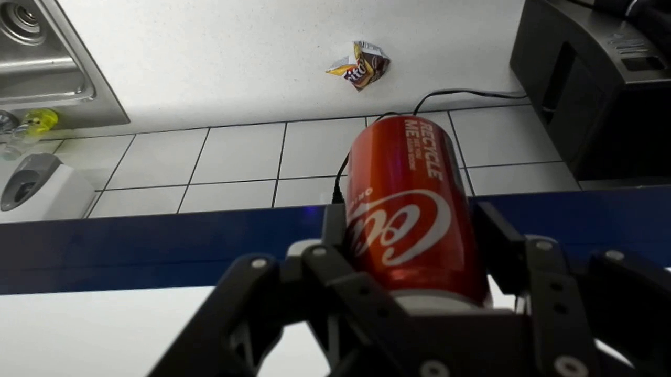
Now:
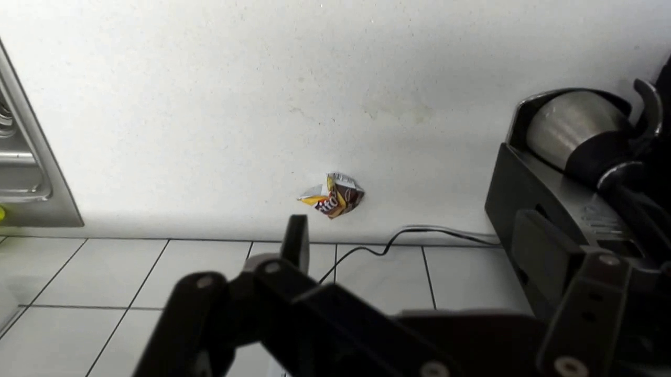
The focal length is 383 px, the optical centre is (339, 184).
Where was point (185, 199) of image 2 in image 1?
[219, 86]
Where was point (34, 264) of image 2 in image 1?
[96, 159]
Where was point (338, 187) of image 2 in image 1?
[364, 54]
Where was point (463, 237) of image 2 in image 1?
[488, 96]
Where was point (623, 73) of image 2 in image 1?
out of view
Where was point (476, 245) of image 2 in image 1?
[501, 104]
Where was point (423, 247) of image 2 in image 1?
[449, 111]
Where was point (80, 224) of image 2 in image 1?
[127, 121]
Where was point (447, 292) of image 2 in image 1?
[473, 152]
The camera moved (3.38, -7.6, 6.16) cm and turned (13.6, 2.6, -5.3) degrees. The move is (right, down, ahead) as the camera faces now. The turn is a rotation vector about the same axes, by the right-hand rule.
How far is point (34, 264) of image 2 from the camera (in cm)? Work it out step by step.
Same point in image 1: (96, 159)
Lens distortion: small
Corrected for the turn = (96, 159) rotated by (-13.6, -2.6, 5.3) degrees = (69, 227)
Disparity in y = 227 - 264 = -37 px
Pixels from centre = 227 - 184 = 43 px
Depth = (focal length × move down - pixels from centre × move ahead) / disparity = (383 × (-7.6) - 43 × 6.16) / (-37) = (-2910.8 - 264.88) / (-37) = -3175.68 / (-37) = 85.8 cm
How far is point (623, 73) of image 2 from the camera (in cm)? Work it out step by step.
Same point in image 1: out of view, so can't triangulate
Estimated depth ≈ 67.8 cm
